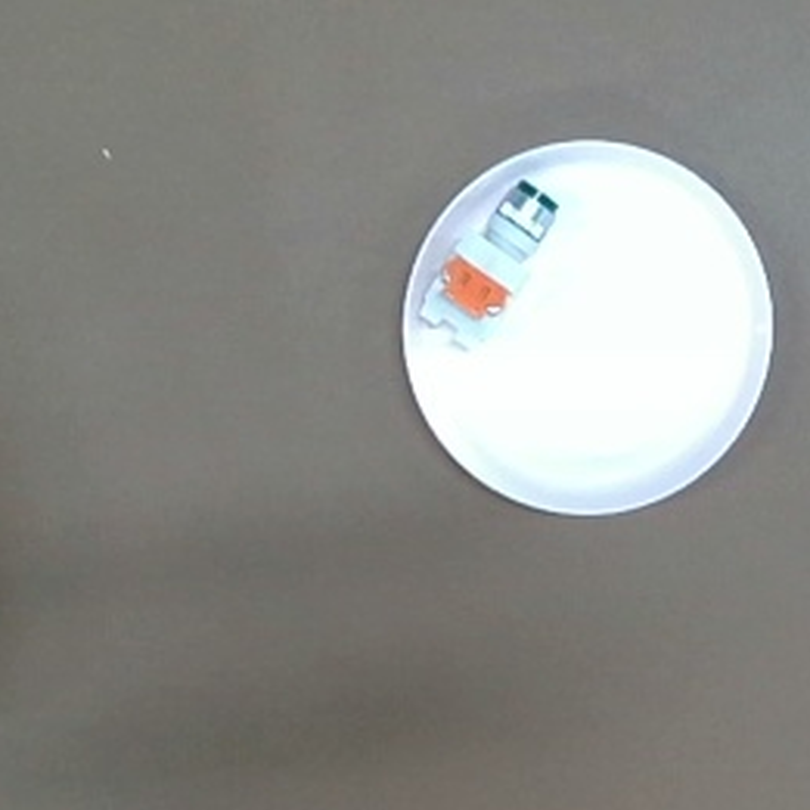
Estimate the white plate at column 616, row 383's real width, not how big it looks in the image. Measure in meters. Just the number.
0.183
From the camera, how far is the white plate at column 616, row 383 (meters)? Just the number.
0.614
